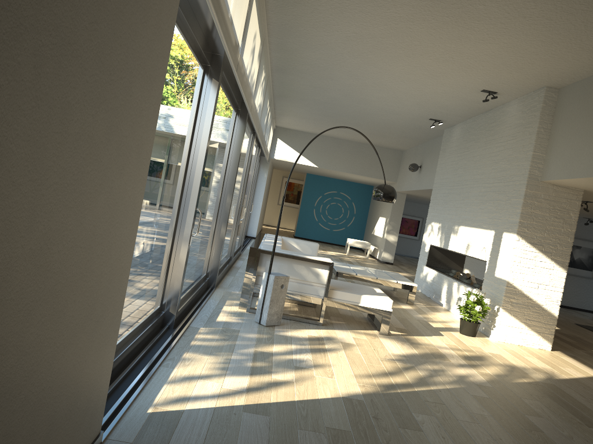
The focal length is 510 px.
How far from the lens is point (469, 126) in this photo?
8.37 m

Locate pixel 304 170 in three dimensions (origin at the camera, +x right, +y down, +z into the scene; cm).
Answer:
(26, -139, 1583)

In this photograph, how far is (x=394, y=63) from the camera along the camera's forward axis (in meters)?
6.25

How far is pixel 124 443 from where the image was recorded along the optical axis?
7.33 ft

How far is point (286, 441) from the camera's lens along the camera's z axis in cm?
253

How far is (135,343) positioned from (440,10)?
3667mm

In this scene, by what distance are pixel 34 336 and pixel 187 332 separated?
276cm

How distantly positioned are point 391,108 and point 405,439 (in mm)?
6782

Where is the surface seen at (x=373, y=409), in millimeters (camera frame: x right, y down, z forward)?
(479, 1201, 3181)

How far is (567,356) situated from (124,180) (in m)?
5.83

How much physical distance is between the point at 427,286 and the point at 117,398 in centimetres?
705

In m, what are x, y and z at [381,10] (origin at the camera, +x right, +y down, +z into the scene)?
(0.78, -1.88, 4.71)

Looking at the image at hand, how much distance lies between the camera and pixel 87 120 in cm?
143

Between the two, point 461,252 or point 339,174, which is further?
point 339,174

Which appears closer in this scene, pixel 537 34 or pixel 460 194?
pixel 537 34

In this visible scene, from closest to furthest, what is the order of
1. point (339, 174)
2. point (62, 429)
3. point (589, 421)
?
1. point (62, 429)
2. point (589, 421)
3. point (339, 174)

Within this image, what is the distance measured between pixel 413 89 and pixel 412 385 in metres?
4.69

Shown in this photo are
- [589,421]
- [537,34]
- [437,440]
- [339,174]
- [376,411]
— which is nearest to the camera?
[437,440]

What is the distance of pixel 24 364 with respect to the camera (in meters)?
1.32

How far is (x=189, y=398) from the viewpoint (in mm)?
2828

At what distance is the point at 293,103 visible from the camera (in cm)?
1000

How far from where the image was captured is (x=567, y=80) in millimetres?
5643
